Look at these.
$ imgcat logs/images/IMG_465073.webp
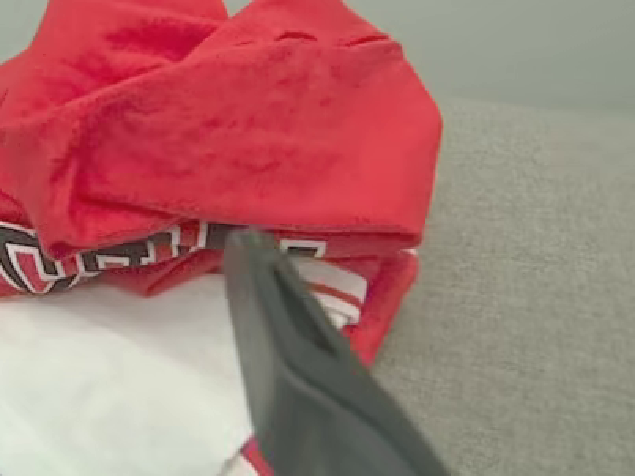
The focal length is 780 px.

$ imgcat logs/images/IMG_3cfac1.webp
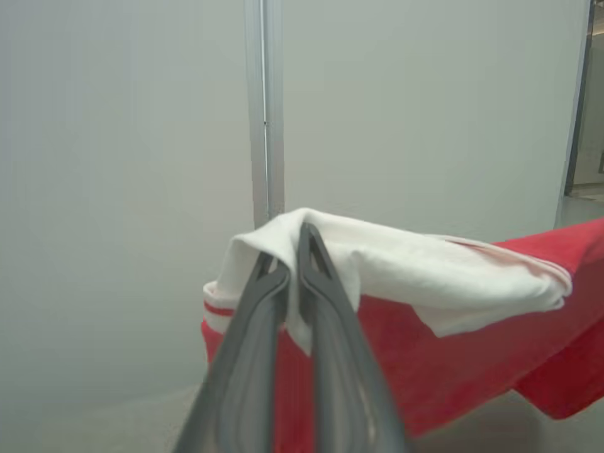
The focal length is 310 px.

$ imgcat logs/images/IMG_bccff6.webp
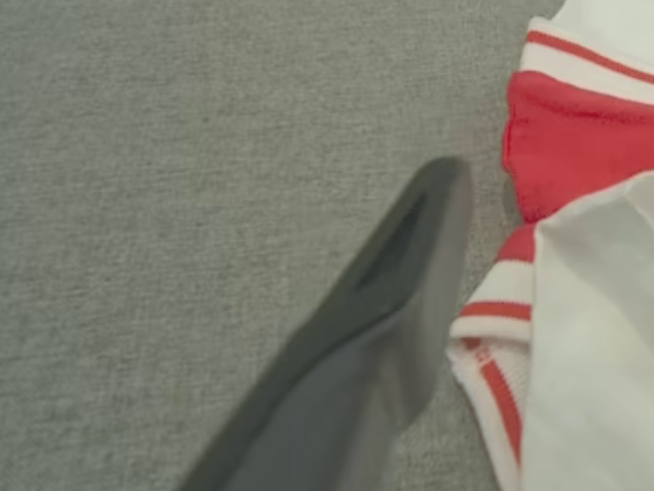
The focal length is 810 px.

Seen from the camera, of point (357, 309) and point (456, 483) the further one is point (456, 483).
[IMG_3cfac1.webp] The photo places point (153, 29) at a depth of 432 mm.
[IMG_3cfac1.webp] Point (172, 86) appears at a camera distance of 466 mm.
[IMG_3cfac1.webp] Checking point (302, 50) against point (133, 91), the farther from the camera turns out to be point (302, 50).
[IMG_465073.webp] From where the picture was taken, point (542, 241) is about 364 mm away.
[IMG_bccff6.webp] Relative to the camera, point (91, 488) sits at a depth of 173 mm.
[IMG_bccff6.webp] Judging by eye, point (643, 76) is 191 mm from the camera.
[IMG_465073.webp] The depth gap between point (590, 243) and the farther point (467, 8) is 306 mm.
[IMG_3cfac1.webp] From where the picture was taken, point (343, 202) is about 653 mm away.
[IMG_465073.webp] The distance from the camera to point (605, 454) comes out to 275 mm.
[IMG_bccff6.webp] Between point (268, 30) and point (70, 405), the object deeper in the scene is point (268, 30).
